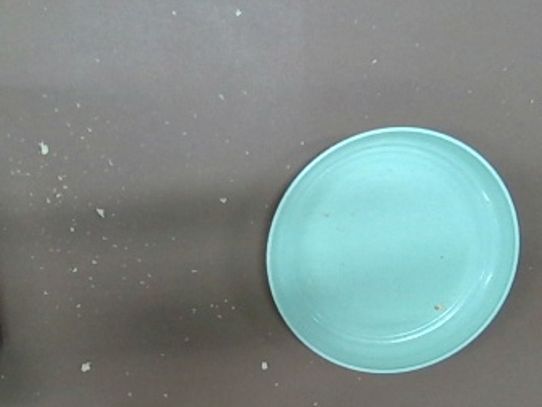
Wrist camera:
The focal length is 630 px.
straight-line distance the spot at pixel column 502, row 290 to the spot at pixel column 451, row 121 (m): 0.142
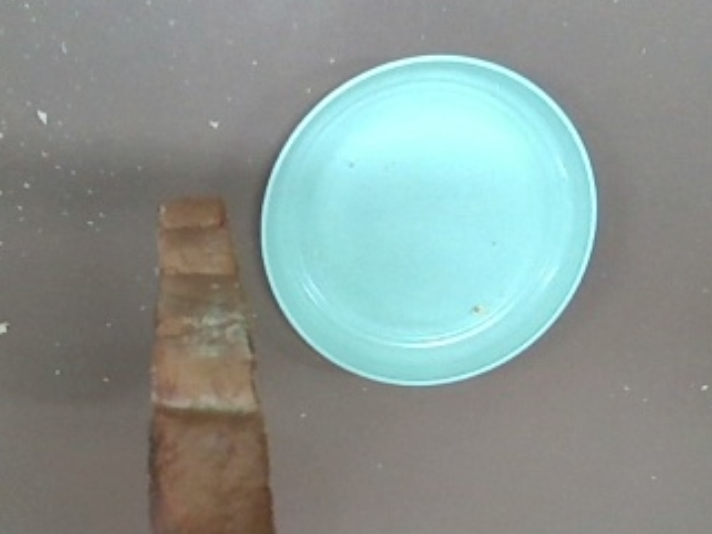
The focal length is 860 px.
straight-line distance the spot at pixel column 387, row 45 to the spot at pixel column 704, row 326 (m): 0.279
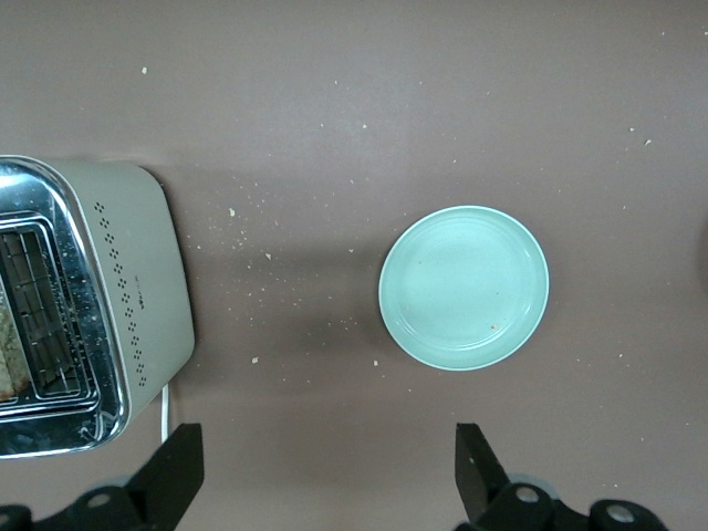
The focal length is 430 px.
straight-line distance the spot at pixel column 500, row 145 to the spot at pixel column 217, row 382 (m): 0.448
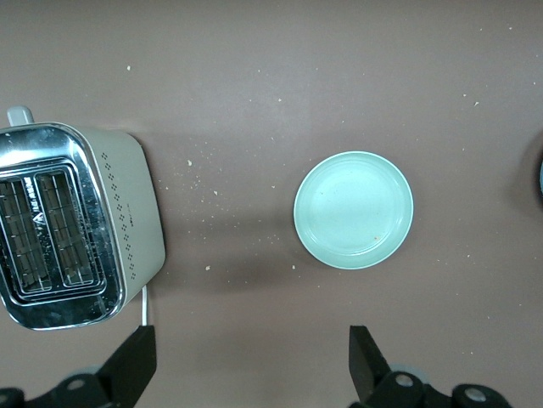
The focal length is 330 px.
straight-line distance the spot at pixel column 116, row 297 to the spot at pixel column 68, row 365 (m): 0.337
